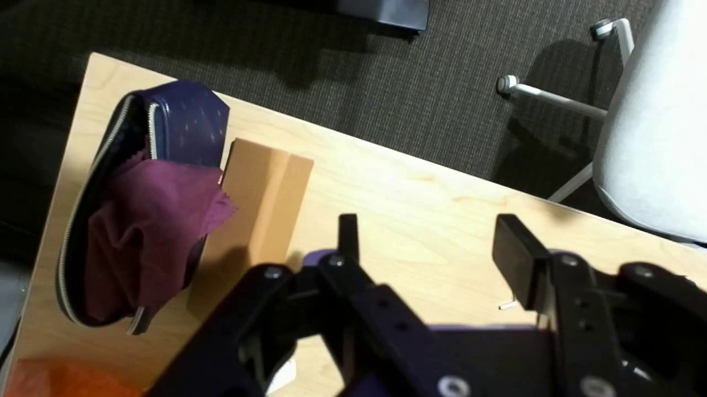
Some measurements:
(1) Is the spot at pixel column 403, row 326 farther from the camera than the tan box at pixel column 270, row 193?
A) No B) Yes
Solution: A)
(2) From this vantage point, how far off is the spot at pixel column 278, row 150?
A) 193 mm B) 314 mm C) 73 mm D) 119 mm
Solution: B)
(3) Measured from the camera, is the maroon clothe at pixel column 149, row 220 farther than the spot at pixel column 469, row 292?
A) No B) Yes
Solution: A)
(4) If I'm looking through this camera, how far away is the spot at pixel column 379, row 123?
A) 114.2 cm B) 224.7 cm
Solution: A)
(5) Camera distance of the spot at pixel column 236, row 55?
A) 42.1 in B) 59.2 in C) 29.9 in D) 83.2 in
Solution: A)
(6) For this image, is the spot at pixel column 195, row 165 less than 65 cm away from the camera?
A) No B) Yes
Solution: B)
